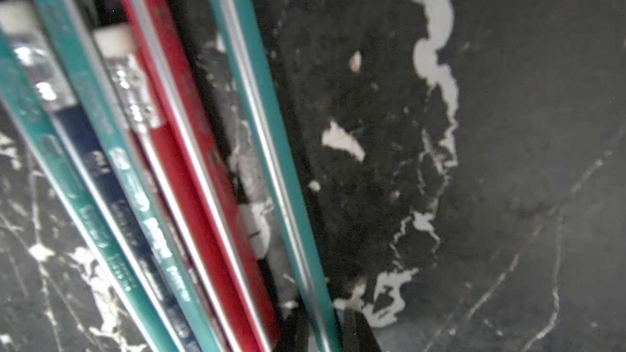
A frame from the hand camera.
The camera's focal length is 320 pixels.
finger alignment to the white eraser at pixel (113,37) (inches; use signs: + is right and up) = (-1.6, 3.1)
